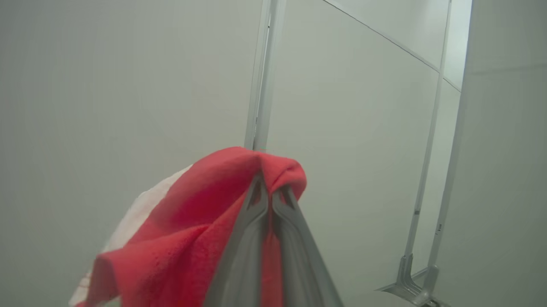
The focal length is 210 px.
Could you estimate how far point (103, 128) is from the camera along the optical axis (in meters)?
0.419

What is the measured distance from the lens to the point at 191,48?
49.3cm

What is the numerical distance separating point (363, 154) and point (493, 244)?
54.0 cm

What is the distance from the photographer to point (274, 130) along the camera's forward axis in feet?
2.107

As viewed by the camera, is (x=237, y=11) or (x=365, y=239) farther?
(x=365, y=239)

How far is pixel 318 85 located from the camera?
0.703m

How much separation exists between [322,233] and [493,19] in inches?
44.79

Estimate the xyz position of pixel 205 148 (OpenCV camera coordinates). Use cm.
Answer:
(-17.0, -0.2, 54.0)

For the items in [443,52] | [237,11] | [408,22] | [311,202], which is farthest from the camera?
[443,52]

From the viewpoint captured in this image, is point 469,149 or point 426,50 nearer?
point 469,149

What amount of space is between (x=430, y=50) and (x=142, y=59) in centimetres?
118.3

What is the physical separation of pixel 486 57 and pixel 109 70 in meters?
1.342

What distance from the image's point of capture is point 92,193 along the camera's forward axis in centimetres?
41.9

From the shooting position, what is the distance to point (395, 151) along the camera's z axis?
0.944 meters

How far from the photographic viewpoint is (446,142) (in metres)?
1.030

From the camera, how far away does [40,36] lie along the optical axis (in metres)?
0.347

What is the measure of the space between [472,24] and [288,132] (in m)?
1.009

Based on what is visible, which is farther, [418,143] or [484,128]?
[418,143]

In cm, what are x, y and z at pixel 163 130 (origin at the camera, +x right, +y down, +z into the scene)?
(-24.8, -4.3, 48.1)

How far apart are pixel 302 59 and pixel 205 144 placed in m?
0.397

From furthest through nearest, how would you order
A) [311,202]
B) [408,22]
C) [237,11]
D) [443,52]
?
[443,52]
[408,22]
[311,202]
[237,11]

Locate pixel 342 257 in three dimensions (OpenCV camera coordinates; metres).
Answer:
(0.284, 0.439, 0.857)

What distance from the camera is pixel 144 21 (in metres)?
0.434
